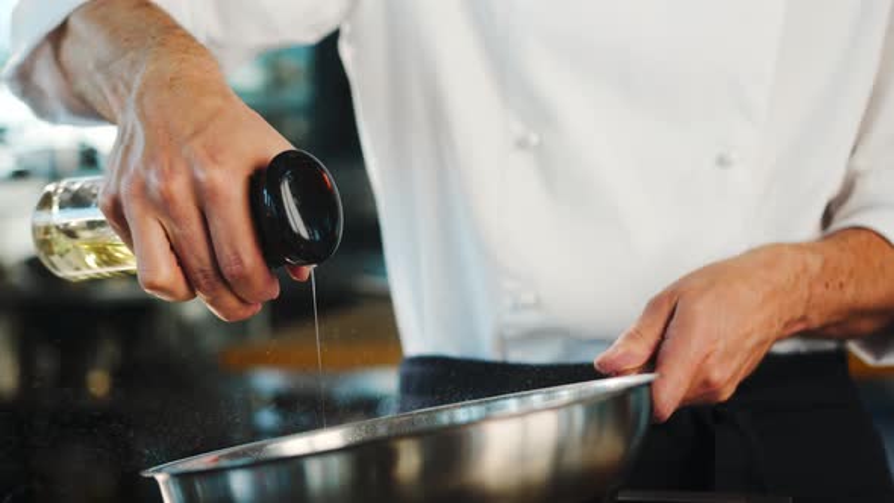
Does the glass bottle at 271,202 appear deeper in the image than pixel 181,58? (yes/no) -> no
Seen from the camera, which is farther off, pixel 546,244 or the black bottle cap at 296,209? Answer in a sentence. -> Pixel 546,244, it's more distant.
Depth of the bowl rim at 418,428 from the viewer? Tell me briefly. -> Approximately 85.1 centimeters.
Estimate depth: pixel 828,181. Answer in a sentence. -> Its depth is about 136.6 centimeters.
